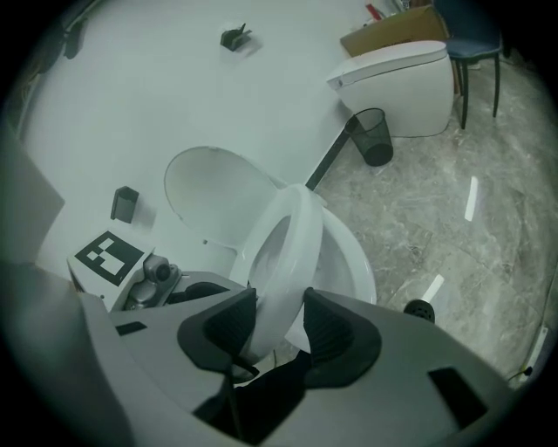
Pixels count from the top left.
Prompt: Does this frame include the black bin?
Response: yes

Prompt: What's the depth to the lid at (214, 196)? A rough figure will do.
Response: 45 cm

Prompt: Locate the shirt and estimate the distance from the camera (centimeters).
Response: no shirt in this image

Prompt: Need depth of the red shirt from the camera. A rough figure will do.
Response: not in frame

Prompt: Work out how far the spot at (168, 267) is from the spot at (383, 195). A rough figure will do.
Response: 81 cm

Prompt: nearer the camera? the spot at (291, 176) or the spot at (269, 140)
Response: the spot at (269, 140)

